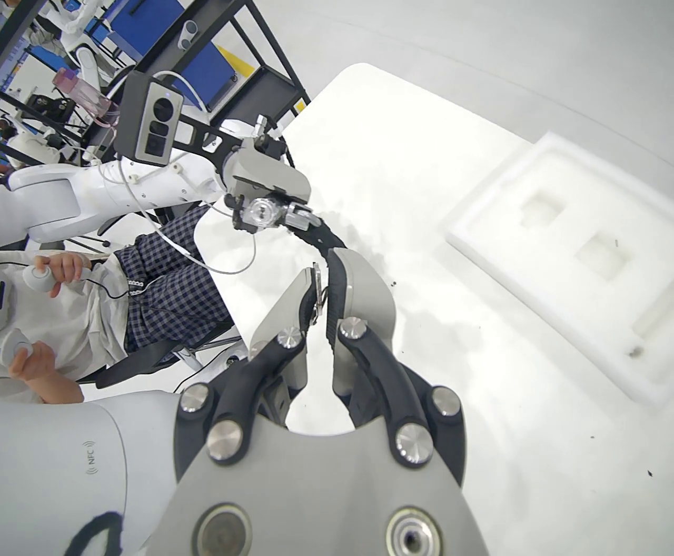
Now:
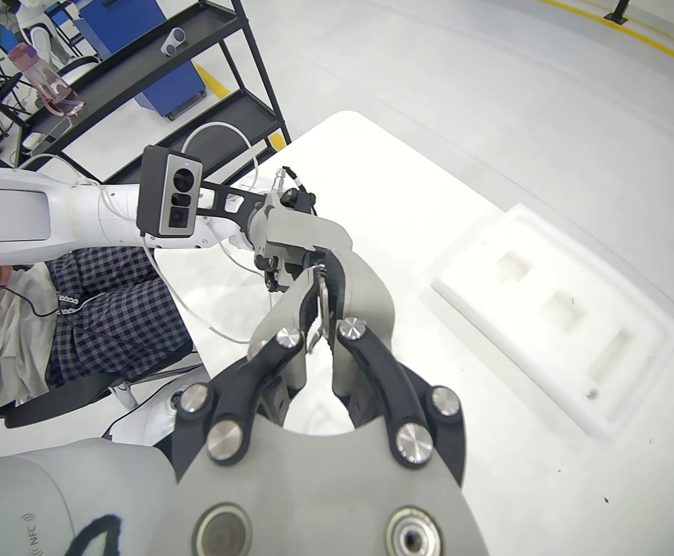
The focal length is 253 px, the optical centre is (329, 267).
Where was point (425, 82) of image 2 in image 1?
[460, 14]
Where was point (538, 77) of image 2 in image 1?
out of view
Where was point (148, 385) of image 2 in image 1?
[209, 352]
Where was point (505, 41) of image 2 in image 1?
out of view
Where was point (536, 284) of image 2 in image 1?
[571, 226]
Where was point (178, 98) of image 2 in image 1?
[212, 89]
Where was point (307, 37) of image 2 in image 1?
out of view
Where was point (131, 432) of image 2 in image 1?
hidden
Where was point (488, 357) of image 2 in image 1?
[511, 313]
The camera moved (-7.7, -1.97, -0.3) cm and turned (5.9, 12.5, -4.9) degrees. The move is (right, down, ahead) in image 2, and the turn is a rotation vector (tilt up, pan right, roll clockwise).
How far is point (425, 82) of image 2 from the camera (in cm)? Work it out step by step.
In image 1: (460, 14)
Lens distortion: too large to triangulate
Depth by eye ~ 152.2 cm
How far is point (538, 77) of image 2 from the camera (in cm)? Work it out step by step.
In image 1: out of view, so can't triangulate
Depth by eye ~ 137.4 cm
